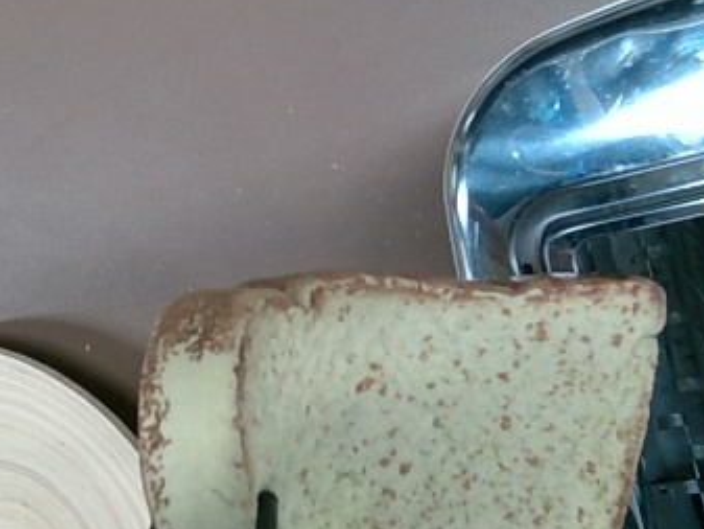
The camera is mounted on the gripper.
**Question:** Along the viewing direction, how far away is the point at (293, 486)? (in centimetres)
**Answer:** 16.3 cm

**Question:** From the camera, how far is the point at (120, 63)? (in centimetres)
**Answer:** 40.4 cm

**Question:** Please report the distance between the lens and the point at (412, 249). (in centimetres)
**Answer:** 41.2 cm

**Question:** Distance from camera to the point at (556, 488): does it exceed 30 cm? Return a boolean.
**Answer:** false

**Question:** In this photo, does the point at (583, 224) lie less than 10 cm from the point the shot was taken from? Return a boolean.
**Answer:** false

